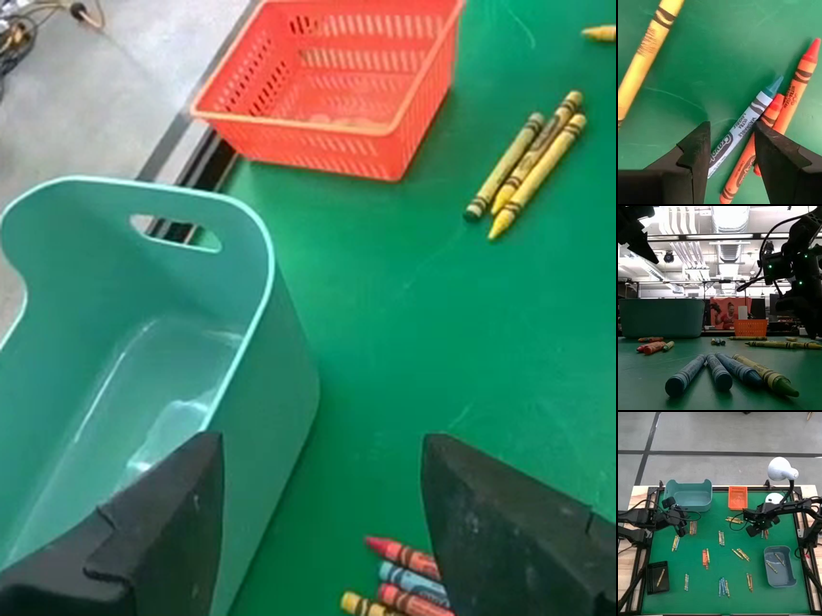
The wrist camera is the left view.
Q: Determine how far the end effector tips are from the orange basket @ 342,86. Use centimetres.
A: 39.8
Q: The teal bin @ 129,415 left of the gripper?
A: yep
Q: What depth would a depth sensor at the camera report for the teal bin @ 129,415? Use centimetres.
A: 38.7
